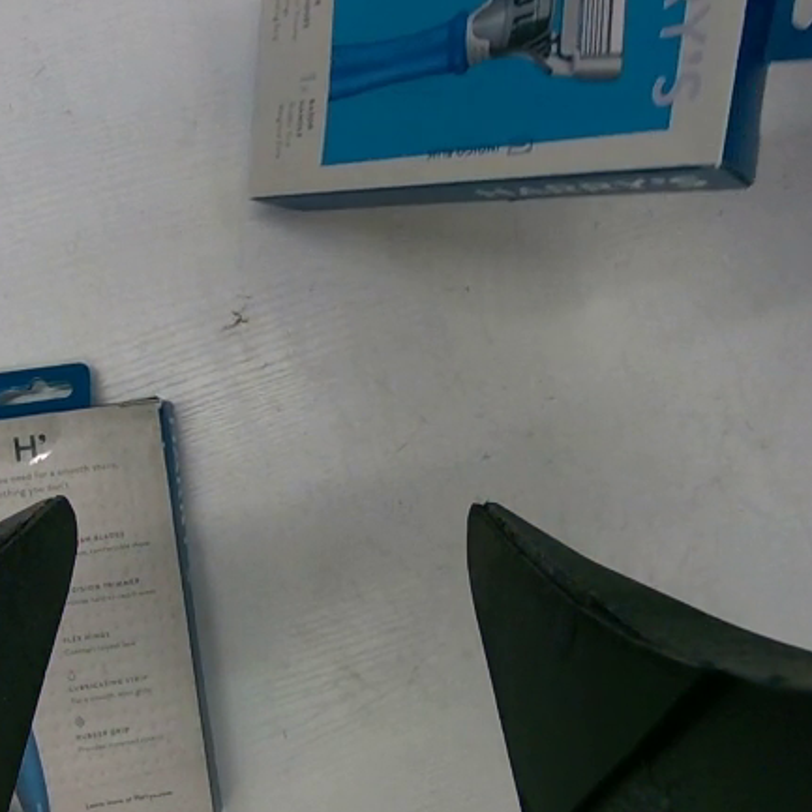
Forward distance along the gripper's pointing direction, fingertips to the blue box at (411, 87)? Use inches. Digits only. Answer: 7.0
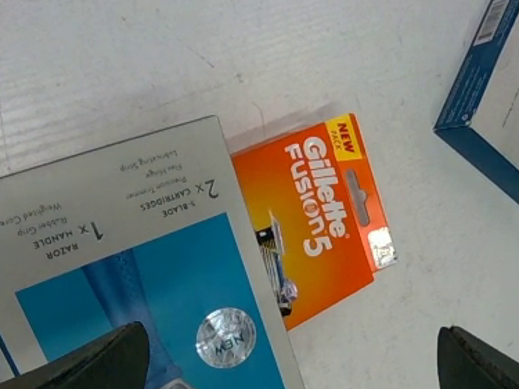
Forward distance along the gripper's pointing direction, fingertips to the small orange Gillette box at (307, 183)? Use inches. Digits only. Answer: 5.8
